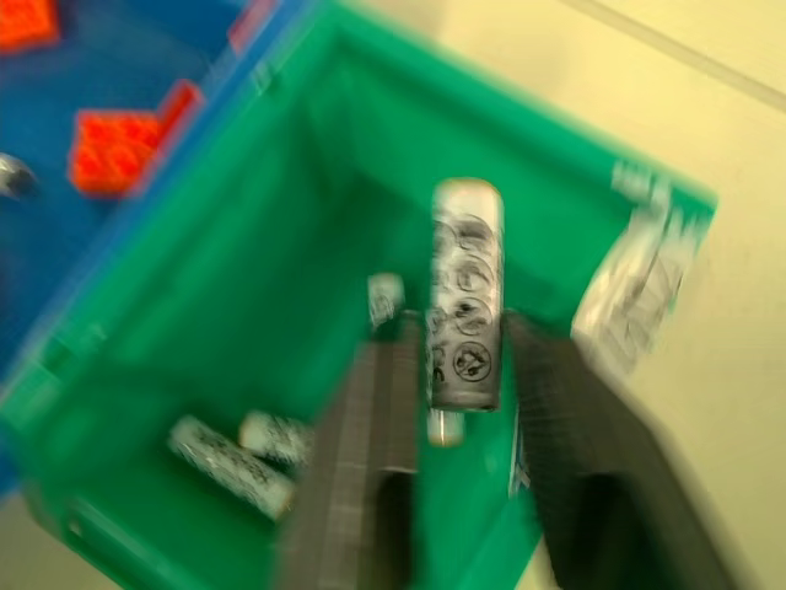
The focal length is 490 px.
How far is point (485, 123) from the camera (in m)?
0.138
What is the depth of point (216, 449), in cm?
16.6
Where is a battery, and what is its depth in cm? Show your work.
Location: (464, 295)
Edges: (432, 294), (502, 296)
Size in the image = √((502 − 432)² + (296 − 294)²) = 70 px
Physical size ≈ 1.4 cm
Distance from the camera = focal length × physical size / size in the image = 490 × 1.4 / 70 = 9.8 cm
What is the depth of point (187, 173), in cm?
12.9
